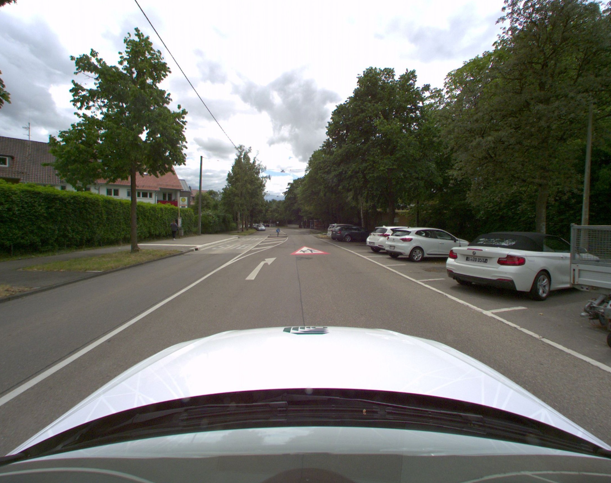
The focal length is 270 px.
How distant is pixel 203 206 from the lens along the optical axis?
37701mm

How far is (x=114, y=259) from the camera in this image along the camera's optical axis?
10.6m

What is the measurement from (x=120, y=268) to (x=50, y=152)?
18.0ft

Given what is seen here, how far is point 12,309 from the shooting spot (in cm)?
510

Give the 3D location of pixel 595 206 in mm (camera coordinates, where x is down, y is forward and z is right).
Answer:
(-1687, 13041, 13846)

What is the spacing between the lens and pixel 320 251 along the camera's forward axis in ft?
50.8

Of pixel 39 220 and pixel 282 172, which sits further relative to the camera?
pixel 282 172

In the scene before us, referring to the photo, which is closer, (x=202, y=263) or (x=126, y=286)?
(x=126, y=286)

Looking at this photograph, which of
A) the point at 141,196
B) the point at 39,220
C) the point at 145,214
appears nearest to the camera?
the point at 39,220

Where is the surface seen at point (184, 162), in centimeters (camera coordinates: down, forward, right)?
(-416, 1405, -644)

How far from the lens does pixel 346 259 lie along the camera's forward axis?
11902 millimetres

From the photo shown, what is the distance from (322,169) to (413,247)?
535 inches

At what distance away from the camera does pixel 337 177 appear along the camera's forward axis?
21.1m

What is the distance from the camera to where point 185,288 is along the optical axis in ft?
21.8

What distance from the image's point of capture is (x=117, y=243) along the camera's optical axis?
17.2 m

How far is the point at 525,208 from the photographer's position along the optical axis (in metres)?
15.7

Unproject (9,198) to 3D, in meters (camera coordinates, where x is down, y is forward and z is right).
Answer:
(-1.67, 10.21, -11.44)

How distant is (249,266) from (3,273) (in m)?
6.96

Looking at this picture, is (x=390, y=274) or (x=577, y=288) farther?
(x=390, y=274)

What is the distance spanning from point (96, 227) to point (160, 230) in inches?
297

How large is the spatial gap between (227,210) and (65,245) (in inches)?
1212

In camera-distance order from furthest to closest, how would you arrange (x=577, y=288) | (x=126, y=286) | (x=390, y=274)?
(x=390, y=274), (x=126, y=286), (x=577, y=288)

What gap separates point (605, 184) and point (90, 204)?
24698 millimetres
